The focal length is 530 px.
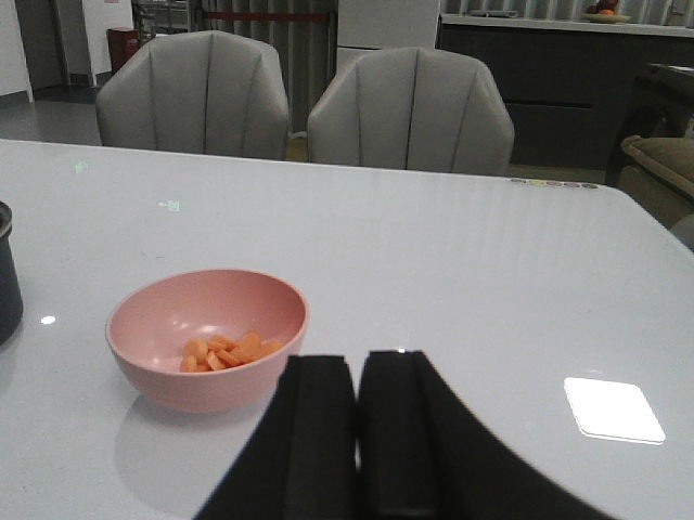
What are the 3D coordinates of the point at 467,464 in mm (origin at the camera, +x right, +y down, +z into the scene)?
(17, 31, 76)

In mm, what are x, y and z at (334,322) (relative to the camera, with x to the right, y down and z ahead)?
(-8, 66, 470)

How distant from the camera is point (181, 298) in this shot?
1.362 feet

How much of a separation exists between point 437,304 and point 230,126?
1.008m

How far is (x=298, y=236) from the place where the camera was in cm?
63.6

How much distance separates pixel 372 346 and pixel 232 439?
0.142 meters

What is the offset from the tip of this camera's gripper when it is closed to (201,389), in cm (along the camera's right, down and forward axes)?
(-8.7, 5.2, 19.9)

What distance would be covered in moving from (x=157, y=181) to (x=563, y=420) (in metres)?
0.642

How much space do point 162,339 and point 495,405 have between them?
0.810 feet

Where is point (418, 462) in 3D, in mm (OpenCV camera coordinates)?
(11, 31, 79)

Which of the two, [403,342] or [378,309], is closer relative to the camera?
[403,342]

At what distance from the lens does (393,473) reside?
3.04 inches

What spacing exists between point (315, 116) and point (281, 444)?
1201mm

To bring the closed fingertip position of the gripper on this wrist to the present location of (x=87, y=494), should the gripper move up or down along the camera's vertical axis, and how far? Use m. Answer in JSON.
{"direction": "down", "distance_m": 0.106}

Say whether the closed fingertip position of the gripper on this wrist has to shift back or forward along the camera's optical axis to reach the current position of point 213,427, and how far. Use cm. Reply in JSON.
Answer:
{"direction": "forward", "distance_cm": 23.3}

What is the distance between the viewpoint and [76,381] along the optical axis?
384 millimetres

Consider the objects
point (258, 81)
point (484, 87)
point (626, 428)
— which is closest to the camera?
point (626, 428)

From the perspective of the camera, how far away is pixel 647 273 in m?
0.592

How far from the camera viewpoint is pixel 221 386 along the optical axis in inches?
12.53

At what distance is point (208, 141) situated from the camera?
140.8cm

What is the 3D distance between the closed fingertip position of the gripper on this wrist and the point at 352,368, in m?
0.299

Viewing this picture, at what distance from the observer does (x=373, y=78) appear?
50.75 inches

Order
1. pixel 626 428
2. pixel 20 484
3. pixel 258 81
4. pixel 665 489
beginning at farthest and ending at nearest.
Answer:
pixel 258 81 → pixel 626 428 → pixel 665 489 → pixel 20 484

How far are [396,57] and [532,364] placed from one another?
3.417 ft

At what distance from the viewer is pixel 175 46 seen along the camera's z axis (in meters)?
1.366

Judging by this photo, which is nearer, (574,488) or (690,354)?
(574,488)

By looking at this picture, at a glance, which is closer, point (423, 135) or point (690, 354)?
point (690, 354)
